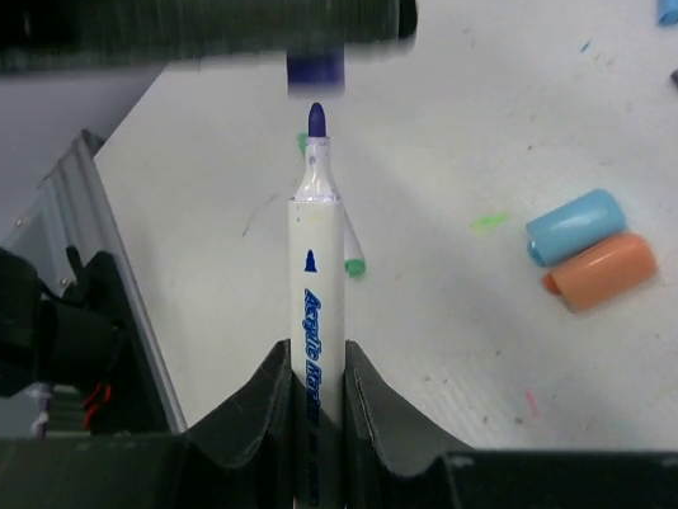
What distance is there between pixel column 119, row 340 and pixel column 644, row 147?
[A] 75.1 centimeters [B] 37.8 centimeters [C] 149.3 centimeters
B
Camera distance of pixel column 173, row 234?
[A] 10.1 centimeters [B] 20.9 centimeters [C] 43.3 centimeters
C
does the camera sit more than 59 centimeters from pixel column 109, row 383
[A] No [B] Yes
A
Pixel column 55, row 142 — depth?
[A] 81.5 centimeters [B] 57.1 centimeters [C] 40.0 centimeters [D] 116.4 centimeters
B
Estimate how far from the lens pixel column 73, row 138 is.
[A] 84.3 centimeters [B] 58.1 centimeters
B
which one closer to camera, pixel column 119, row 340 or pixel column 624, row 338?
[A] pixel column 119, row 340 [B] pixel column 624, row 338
B
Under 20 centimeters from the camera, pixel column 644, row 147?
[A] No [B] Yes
A
